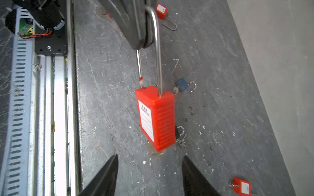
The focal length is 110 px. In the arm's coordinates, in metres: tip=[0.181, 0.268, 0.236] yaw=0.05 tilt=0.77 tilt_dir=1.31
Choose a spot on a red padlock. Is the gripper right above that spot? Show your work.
Red padlock: at (157, 118)
Where the gripper would land: (125, 139)
Gap right in the picture ≈ 0.001 m
Gap up in the picture ≈ 0.031 m
Picture right, in the arm's axes = (cos(yaw), sin(yaw)) = (cos(0.05), sin(0.05)) = (0.999, 0.050)
Picture up, in the arm's axes = (-sin(yaw), cos(yaw)) = (-0.050, 0.999)
Move = gap right × picture right + gap up × picture up = 0.001 × (0.999, 0.050) + 0.031 × (-0.050, 0.999) = (-0.001, 0.031) m
Goal = tip + move = (0.181, 0.268) + (-0.001, 0.031) = (0.180, 0.299) m
Distance to move = √((-0.001)² + 0.031²) = 0.031 m
Lined up (within 0.02 m)? 0.031 ≥ 0.02, so no
